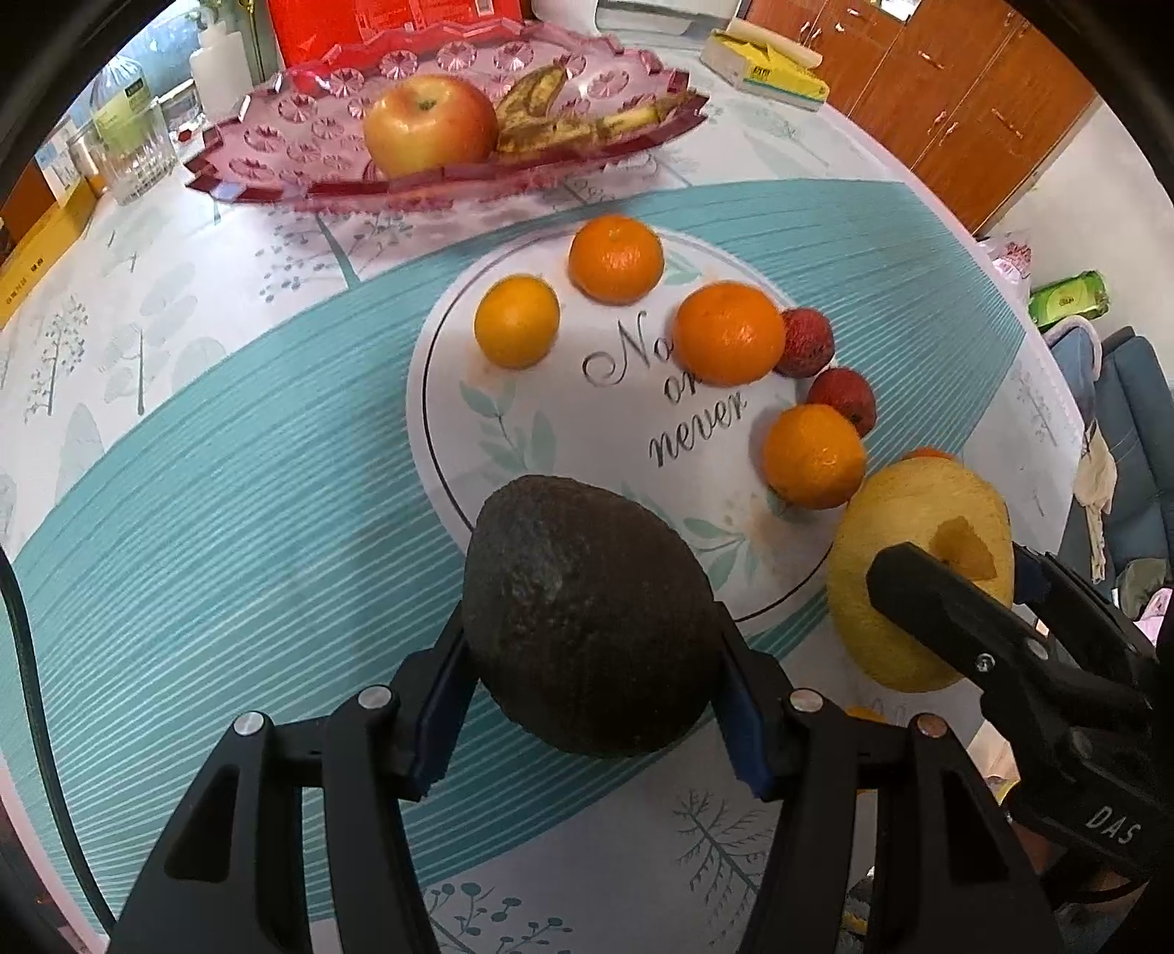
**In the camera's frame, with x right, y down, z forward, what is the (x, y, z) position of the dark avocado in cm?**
(0.1, 1.9, 8.0)

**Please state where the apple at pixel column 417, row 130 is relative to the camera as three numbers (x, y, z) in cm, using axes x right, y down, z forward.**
(-7.4, -16.4, 14.2)

